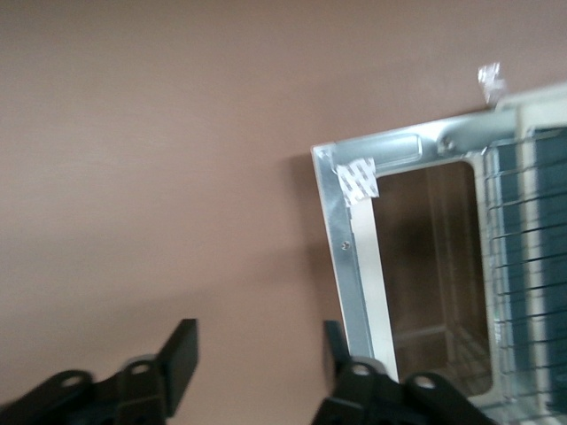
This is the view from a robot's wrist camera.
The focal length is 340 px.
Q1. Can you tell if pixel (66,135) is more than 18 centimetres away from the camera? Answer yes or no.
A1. Yes.

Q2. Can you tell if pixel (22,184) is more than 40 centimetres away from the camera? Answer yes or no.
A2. No.

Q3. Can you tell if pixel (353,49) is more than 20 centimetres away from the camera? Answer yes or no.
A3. Yes.

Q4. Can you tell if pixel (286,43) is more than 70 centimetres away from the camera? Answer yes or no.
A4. No.

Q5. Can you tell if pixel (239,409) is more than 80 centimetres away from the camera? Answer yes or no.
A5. No.

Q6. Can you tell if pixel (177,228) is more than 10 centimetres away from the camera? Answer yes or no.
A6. Yes.

